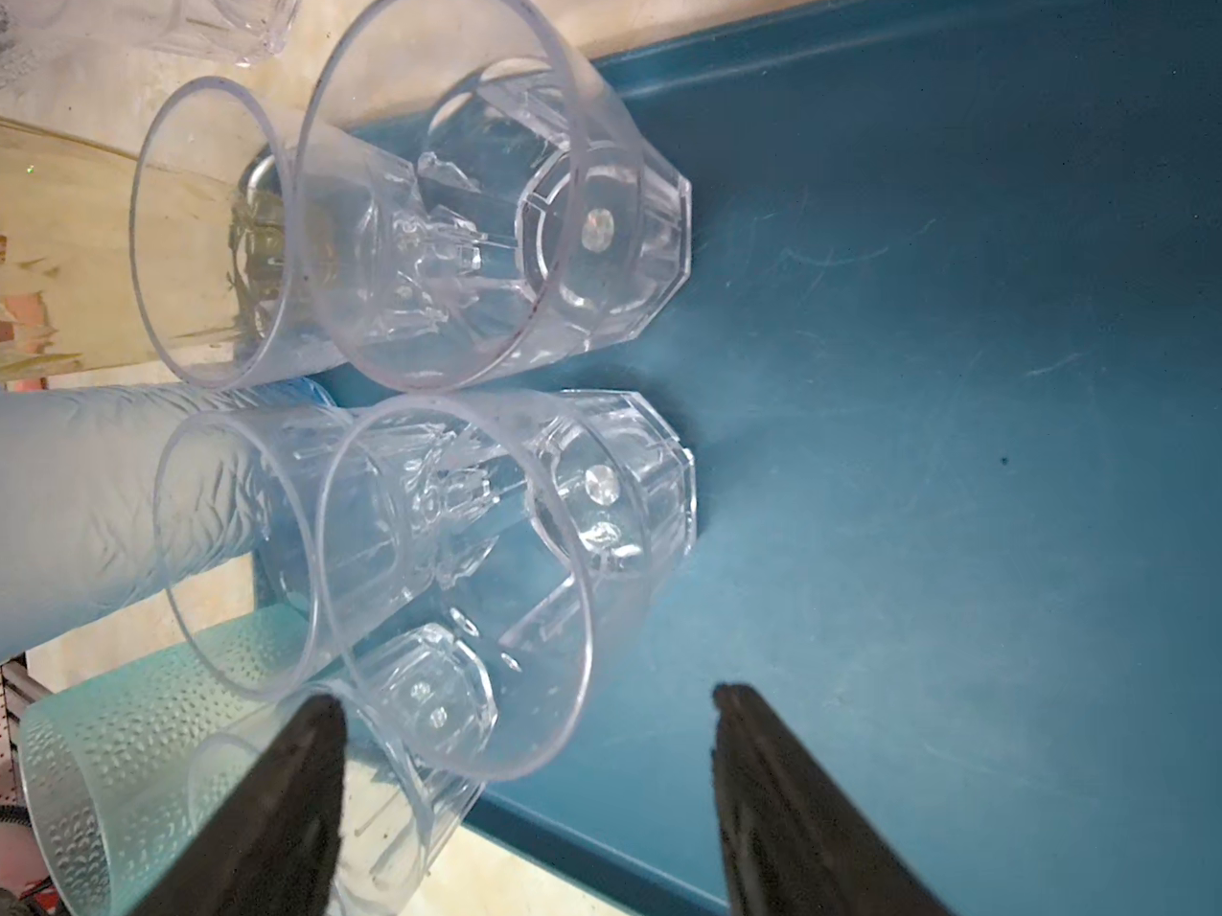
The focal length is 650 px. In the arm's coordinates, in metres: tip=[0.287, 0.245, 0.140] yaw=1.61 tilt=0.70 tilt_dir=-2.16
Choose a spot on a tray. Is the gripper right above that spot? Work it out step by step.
Tray: at (1037, 368)
Going straight down, the gripper lands at: (757, 533)
Gap right in the picture ≈ 0.065 m
Gap up in the picture ≈ 0.050 m
Picture right, in the arm's axes = (cos(yaw), sin(yaw)) = (cos(1.61), sin(1.61)) = (-0.039, 0.999)
Picture up, in the arm's axes = (-sin(yaw), cos(yaw)) = (-0.999, -0.039)
Move = gap right * picture right + gap up * picture up = 0.065 * (-0.039, 0.999) + 0.050 * (-0.999, -0.039) = (-0.052, 0.063) m
New position = tip + move = (0.287, 0.245) + (-0.052, 0.063) = (0.235, 0.308) m
Length of the move = sqrt((-0.052)^2 + 0.063^2) = 0.082 m
Lined up (within 0.02 m)? 0.082 >= 0.02, so no
